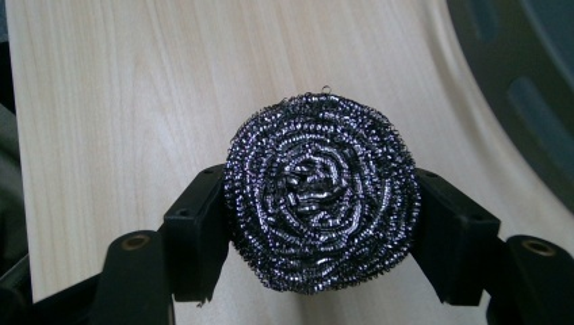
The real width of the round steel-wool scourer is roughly 4.5 cm.
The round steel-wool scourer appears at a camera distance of 6.5 cm.
